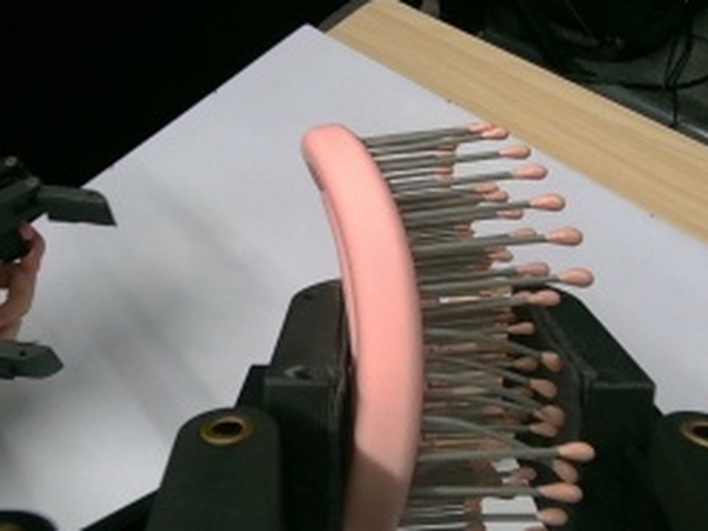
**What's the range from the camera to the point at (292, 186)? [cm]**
The depth is 52.5 cm.

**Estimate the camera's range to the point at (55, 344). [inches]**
I'd estimate 19.2 in.

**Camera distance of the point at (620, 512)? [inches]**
It's roughly 3.0 in from the lens.

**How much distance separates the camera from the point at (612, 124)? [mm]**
The point at (612, 124) sits about 518 mm away.

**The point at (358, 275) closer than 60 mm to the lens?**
no

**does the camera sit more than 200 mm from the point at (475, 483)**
no

